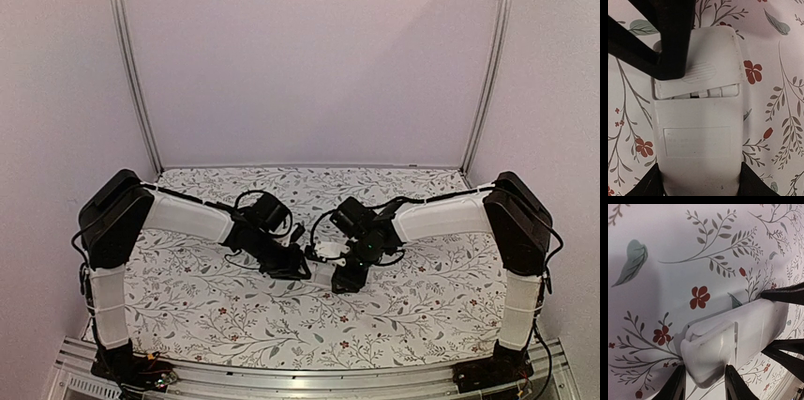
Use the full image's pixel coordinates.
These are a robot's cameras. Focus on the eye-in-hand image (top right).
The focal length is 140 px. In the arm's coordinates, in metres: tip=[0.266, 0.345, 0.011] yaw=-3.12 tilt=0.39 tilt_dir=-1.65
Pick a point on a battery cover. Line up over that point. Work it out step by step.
Battery cover: pixel (702, 74)
Where the gripper would land: (700, 170)
Gap right in the image ≈ 0.001 m
Gap up in the image ≈ 0.066 m
Image right, in the arm's axes = (cos(yaw), sin(yaw)) = (cos(-3.12), sin(-3.12)) = (-1.000, -0.022)
Image up, in the arm's axes = (-sin(yaw), cos(yaw)) = (0.022, -1.000)
Move = gap right × image right + gap up × image up = 0.001 × (-1.000, -0.022) + 0.066 × (0.022, -1.000) = (0.000, -0.066) m
New position = tip + move = (0.266, 0.345) + (0.000, -0.066) = (0.266, 0.279) m
Distance to move = √(0.000² + (-0.066)²) = 0.066 m
Lined up already (within 0.02 m)? 0.066 ≥ 0.02, so no
